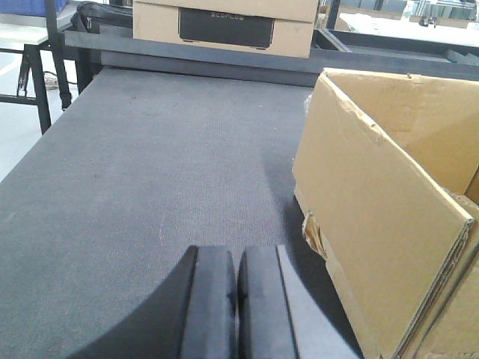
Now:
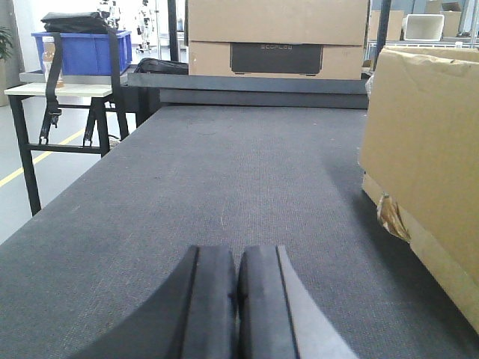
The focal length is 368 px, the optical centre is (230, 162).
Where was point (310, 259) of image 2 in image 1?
hidden
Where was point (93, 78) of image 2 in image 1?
[25, 18]
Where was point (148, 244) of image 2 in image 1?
[87, 264]
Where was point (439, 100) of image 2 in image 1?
[359, 156]
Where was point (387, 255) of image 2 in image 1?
[305, 274]
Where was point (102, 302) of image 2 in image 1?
[41, 336]
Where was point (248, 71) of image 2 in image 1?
[197, 39]
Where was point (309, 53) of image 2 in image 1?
[260, 26]
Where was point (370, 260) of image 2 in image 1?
hidden
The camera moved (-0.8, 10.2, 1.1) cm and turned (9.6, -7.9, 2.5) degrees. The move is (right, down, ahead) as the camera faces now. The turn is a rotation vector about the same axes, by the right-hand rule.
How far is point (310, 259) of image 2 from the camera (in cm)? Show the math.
In image 1: hidden, so can't triangulate
Depth: about 37.8 cm
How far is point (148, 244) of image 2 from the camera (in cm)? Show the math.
In image 1: (87, 264)
Lens distortion: small
With the camera's turn undone = (87, 264) rotated by (-9.6, 7.9, -2.5) degrees = (142, 334)
Parallax in y = 334 - 244 = 90 px
Pixels from centre = 334 - 162 = 172 px
Depth = (focal length * move down - pixels from centre * move ahead) / parallax = (368 * 10.2 - 172 * 1.1) / 90 = (3753.6 - 189.2) / 90 = 3564.4 / 90 = 39.6 cm
